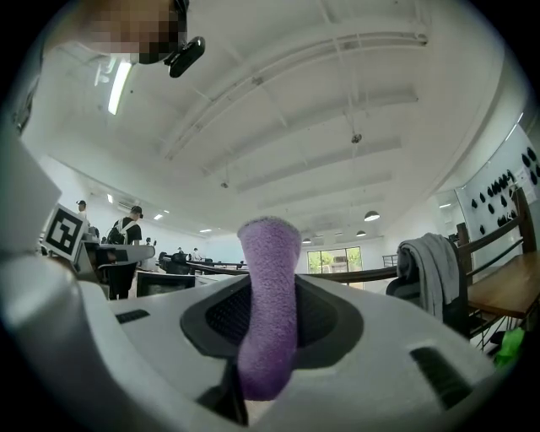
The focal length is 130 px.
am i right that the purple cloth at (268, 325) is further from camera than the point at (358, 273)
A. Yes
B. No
B.
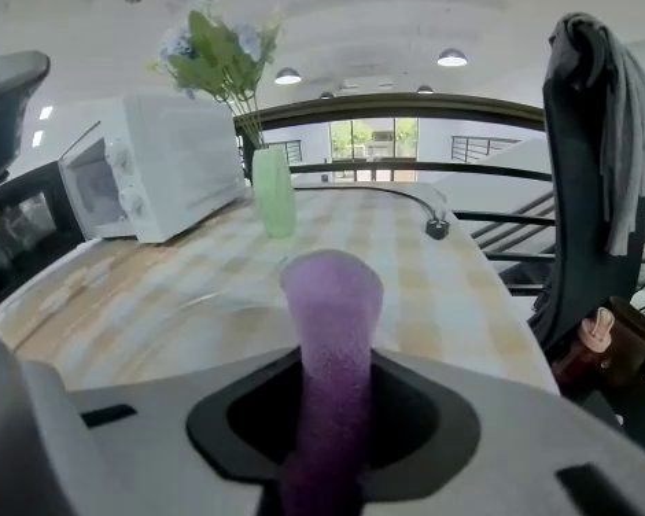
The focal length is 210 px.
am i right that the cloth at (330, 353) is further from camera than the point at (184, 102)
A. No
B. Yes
A.
